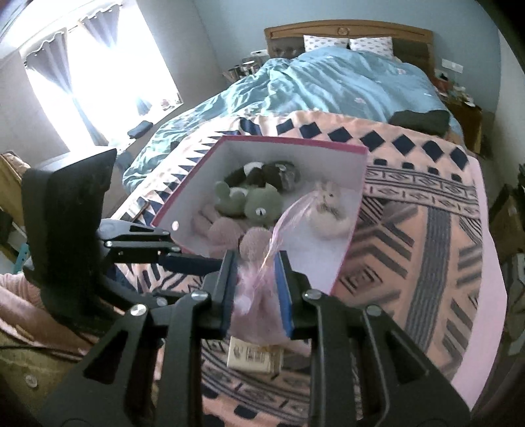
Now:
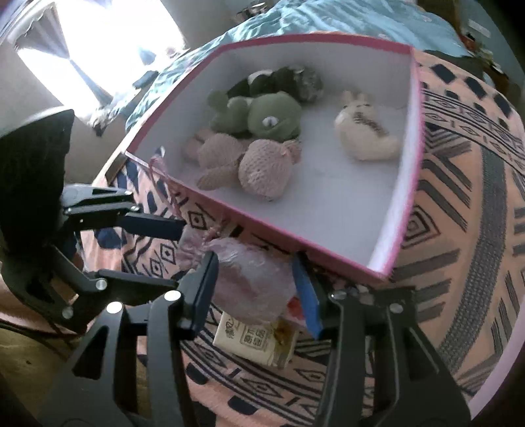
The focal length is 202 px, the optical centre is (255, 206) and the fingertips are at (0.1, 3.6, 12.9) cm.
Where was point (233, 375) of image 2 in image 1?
[238, 388]
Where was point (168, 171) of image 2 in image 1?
[181, 241]
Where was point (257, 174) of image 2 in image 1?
[253, 252]
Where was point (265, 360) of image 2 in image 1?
[265, 368]
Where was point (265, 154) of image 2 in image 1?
[258, 239]
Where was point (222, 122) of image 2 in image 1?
[225, 207]
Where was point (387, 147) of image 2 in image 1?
[343, 227]
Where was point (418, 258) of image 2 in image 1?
[365, 301]
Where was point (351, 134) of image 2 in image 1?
[317, 220]
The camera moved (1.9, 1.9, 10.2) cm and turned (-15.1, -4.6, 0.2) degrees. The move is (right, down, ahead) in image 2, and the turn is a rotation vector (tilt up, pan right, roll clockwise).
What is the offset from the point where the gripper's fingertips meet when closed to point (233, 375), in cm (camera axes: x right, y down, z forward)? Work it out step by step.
Match in image 1: (238, 388)
Lens distortion: too large to triangulate
Depth ≈ 15.7 cm
Right of the camera ≈ -2.3 cm
Down from the camera ≈ 17.9 cm
From the fingertips = (right, down, depth) - fingertips = (-2.3, 17.9, 15.7) - (0.1, 3.6, 12.9) = (-2.4, 14.3, 2.8) cm
Would closing now pinch that exact spot? no
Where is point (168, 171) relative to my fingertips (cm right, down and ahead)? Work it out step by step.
Match in image 1: (181, 241)
Lens distortion: small
Without the rotation = (181, 241) rotated by (15.1, 4.6, -0.2) degrees = (200, 187)
Disparity in x = 200 - 168 = 32 px
Pixels from centre = 200 - 255 = -55 px
Depth = (focal length · move right - pixels from centre · move ahead) / disparity = (202 · 1.9 - (-55) · 10.2) / 32 = (383.8 - (-561)) / 32 = 944.8 / 32 = 29.5 cm
Right of the camera ≈ -13.7 cm
Down from the camera ≈ -5.5 cm
From the fingertips = (right, down, depth) - fingertips = (-13.7, -5.5, 29.5) - (0.1, 3.6, 12.9) = (-13.8, -9.1, 16.6) cm
Would closing now pinch that exact spot? no
